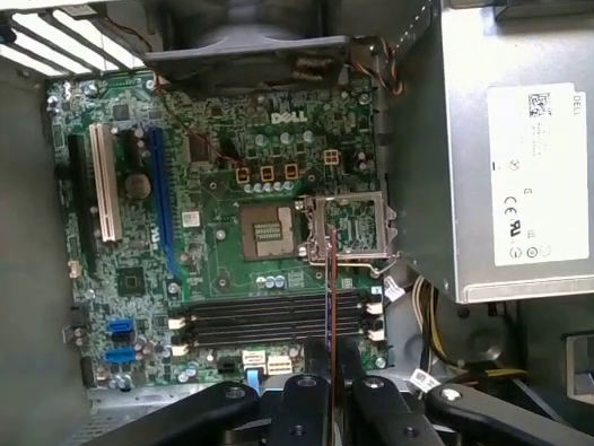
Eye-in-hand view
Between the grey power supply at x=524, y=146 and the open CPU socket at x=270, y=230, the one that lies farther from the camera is the open CPU socket.
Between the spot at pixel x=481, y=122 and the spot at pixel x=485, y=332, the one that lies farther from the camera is the spot at pixel x=485, y=332.
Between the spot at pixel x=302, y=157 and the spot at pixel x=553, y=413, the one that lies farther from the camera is the spot at pixel x=302, y=157.
